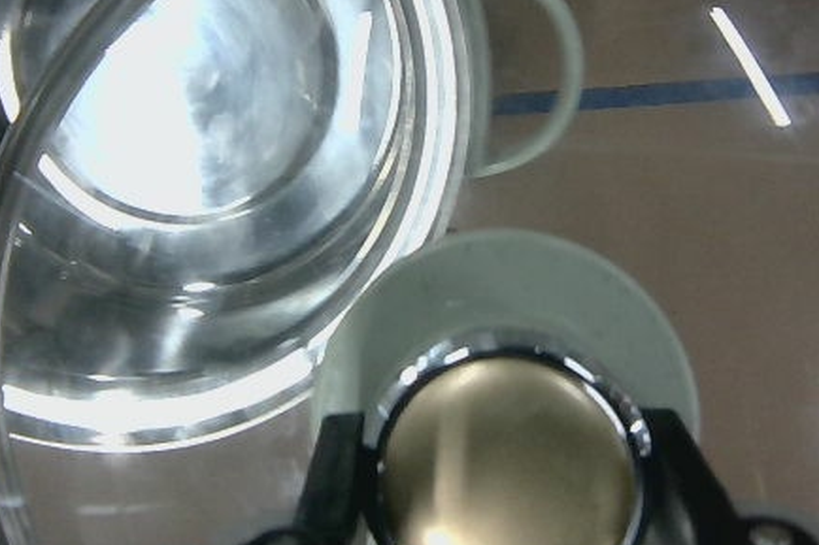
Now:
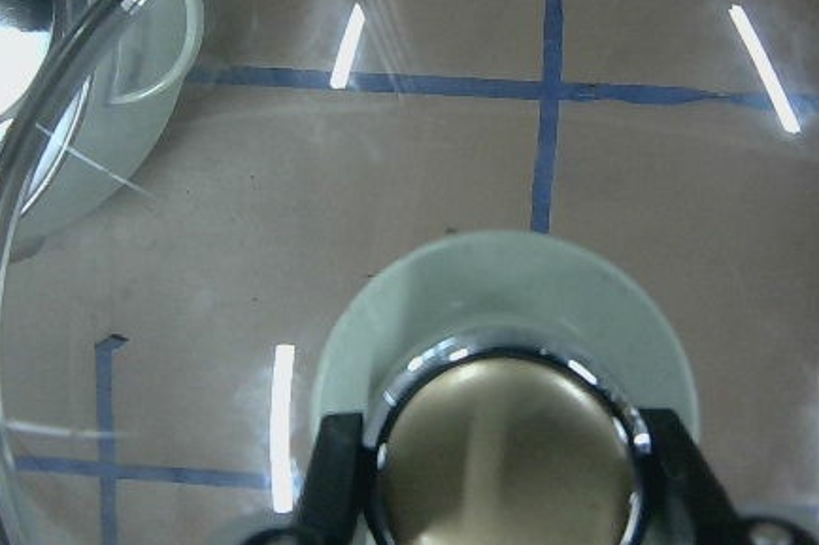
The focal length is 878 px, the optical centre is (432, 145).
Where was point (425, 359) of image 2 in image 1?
moved
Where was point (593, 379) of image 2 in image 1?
moved
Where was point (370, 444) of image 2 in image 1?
moved
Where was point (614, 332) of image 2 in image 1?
moved
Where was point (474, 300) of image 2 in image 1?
moved
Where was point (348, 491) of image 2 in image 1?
on the gripper
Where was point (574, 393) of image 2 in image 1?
moved
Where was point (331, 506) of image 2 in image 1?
on the gripper
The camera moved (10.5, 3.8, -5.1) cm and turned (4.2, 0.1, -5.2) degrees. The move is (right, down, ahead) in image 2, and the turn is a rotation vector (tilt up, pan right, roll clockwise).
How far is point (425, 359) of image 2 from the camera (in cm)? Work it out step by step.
Match in image 1: it moved, so can't triangulate
Depth by eye ≈ 14.5 cm
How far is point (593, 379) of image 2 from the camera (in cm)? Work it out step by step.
Match in image 1: it moved, so can't triangulate
Depth by eye ≈ 14.0 cm
